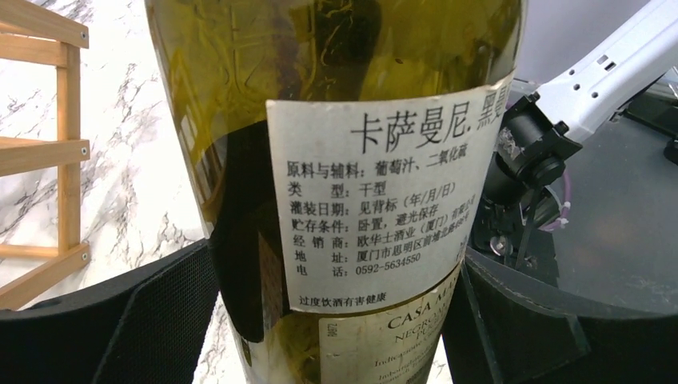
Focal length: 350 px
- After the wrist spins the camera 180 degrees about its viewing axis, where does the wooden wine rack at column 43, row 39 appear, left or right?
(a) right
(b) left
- a
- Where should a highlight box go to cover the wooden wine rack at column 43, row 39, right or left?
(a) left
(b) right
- a
